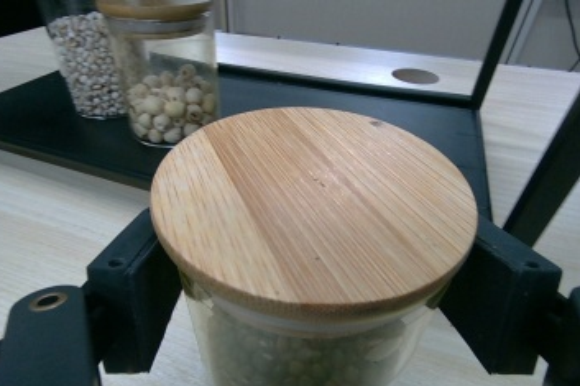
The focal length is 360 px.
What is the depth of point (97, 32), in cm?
27.5
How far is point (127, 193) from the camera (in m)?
0.262
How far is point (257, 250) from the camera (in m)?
0.062
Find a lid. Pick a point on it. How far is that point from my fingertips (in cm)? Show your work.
Where the fingertips would meet: at (300, 218), depth ≈ 11.2 cm
Lid: at (316, 211), depth ≈ 7.0 cm
Forward = object depth - fingertip depth = 7.0 - 11.2 = -4.2 cm
Right of the fingertips ≈ 0.0 cm
Down from the fingertips ≈ -0.4 cm
Total distance = √(forward² + right² + down²) = √((-4.2)² + 0.0² + (-0.4)²) = 4.2 cm
